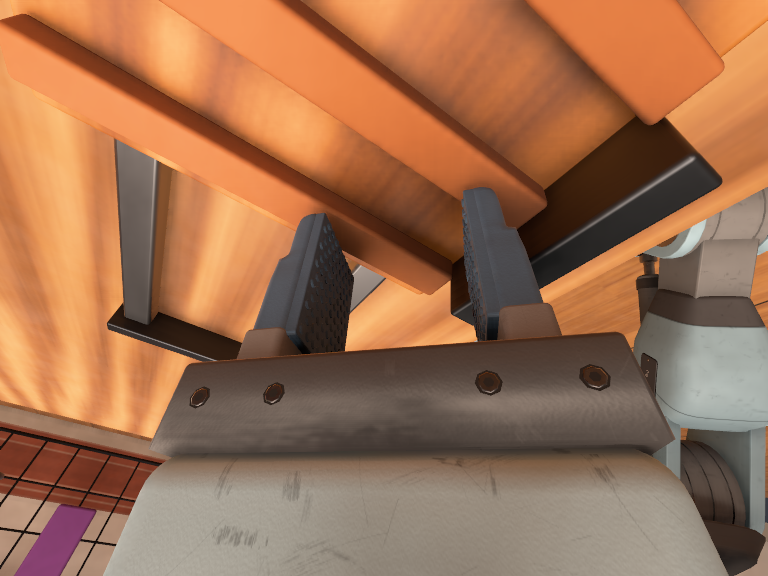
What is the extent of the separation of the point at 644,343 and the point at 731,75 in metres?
0.55

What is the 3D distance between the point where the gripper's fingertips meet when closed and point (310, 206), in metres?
0.04

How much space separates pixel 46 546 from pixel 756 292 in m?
5.87

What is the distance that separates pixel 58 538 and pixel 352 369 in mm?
5409

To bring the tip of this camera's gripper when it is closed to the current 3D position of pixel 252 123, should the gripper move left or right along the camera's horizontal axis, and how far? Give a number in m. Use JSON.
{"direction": "left", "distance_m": 0.054}

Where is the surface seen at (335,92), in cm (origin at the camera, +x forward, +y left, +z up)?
(9.6, 1.4, 5.7)

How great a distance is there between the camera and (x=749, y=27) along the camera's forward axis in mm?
83

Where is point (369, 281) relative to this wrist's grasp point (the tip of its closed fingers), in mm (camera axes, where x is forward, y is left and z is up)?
(106, 17, -14)

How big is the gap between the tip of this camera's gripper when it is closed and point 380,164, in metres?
0.03

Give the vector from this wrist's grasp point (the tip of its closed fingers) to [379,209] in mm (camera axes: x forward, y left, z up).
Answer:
(10, 9, 15)

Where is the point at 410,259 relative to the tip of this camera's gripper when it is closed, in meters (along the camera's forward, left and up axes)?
(0.014, -0.005, -0.006)

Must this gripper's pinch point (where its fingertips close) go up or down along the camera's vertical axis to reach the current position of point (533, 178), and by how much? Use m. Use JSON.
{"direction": "up", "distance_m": 0.021}

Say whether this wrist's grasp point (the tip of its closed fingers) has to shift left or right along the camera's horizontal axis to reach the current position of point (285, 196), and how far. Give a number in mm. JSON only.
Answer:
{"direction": "left", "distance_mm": 44}

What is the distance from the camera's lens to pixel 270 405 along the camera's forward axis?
0.07 m

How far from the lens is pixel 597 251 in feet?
0.34

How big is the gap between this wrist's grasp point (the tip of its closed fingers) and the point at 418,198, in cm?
1.9

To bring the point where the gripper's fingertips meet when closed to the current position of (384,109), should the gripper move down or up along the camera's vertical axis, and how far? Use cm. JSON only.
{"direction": "up", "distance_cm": 3.4}

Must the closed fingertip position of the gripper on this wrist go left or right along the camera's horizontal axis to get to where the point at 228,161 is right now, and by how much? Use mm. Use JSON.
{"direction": "left", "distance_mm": 62}

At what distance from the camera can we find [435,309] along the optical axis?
28.1 centimetres

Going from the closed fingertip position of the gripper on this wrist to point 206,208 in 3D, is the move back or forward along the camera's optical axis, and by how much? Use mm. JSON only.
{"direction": "forward", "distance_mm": 98}
